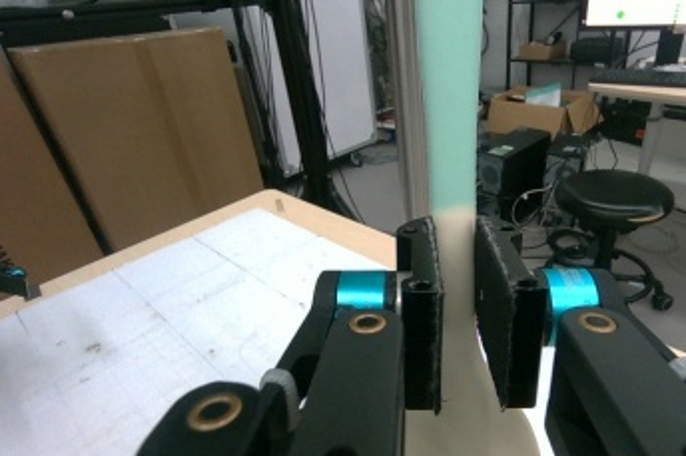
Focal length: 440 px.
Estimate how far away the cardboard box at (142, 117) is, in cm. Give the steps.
True span ≈ 76.1 cm
Endpoints: (62, 151), (234, 79)
Span in pixels = √((234 - 62)² + (151 - 79)²) = 186 px
Depth = focal length · true span / span in pixels = 440 · 76.1 / 186 = 180.0 cm
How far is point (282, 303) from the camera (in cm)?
57.6
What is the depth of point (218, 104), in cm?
201.8
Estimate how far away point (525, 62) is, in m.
3.305
